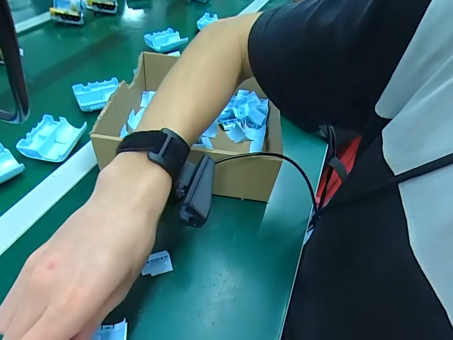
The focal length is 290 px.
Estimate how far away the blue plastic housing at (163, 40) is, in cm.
68.5
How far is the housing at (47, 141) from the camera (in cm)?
42.9
